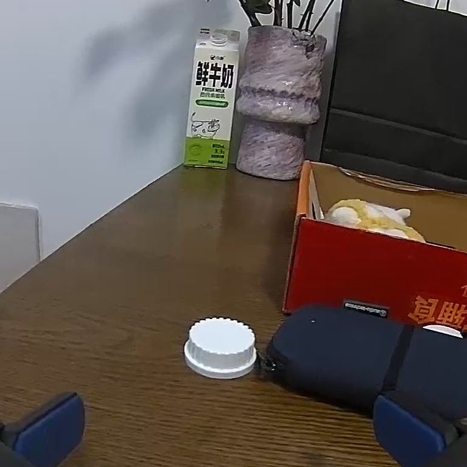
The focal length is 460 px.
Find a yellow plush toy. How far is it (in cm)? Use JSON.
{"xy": [374, 217], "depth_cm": 38.2}
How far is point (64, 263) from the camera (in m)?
0.37
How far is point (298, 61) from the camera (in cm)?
62.9
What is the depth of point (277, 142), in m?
0.70
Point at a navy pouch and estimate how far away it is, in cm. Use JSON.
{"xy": [392, 363], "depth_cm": 22.2}
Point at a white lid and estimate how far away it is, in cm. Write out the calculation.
Location: (220, 347)
Opposite edges: (183, 348), (256, 348)
Size in the image = 256 - 183 = 73 px
Actual size: about 4.2 cm
Distance = focal length * actual size / size in the image = 460 * 4.2 / 73 = 26.5 cm
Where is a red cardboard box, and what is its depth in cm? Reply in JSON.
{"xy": [447, 290], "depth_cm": 28.7}
